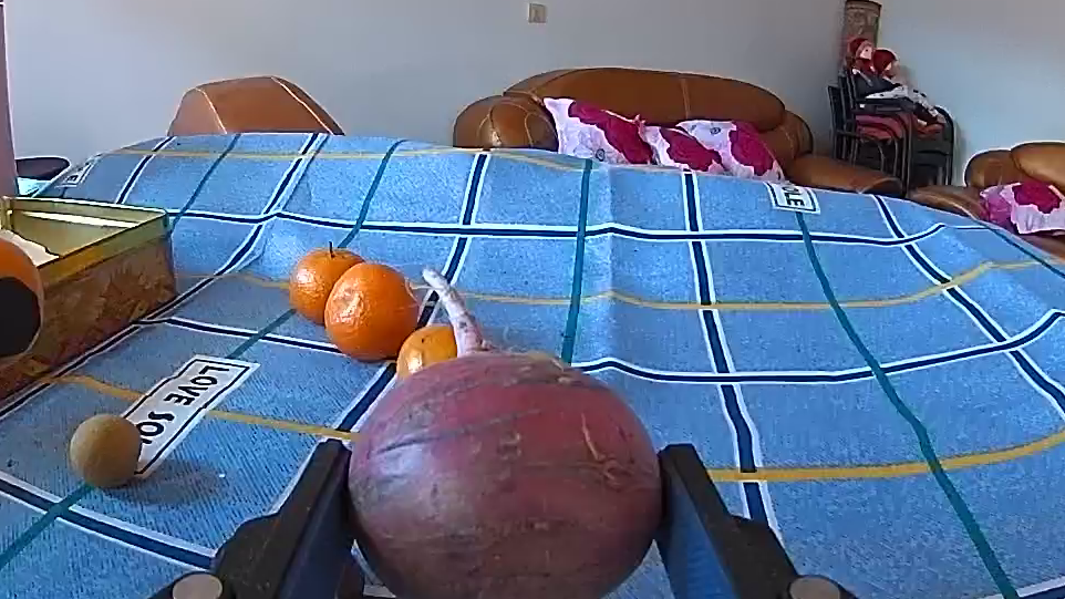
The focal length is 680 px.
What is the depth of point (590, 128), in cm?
256.3
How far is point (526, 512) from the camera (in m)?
0.091
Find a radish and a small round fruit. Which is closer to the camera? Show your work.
Radish: pixel (502, 477), depth ≈ 9.3 cm
Small round fruit: pixel (372, 312), depth ≈ 30.4 cm
Compare the depths: 9.3 < 30.4
Closer to the camera: radish
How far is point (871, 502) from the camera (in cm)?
20.9
